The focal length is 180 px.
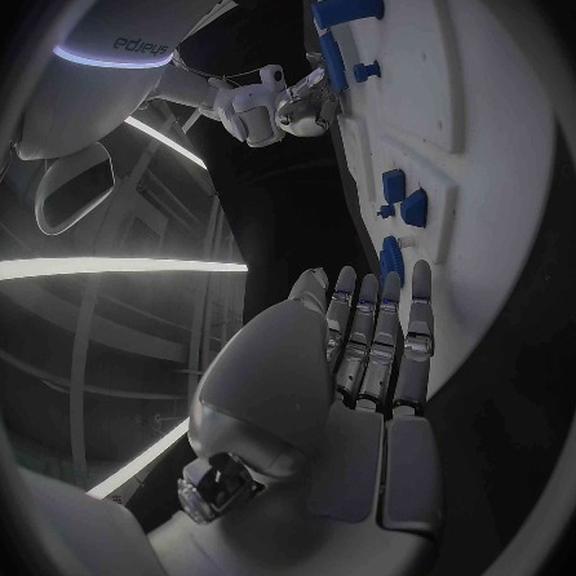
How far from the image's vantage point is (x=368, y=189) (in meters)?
0.23

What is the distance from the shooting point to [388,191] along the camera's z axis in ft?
0.40

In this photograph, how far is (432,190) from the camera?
79 mm

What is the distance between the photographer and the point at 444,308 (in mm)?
100

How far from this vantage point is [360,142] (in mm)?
191

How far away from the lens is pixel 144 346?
5.928 feet

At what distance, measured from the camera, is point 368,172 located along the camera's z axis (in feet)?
0.69

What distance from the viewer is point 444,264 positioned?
0.09 meters

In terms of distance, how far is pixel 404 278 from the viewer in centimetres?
18.0
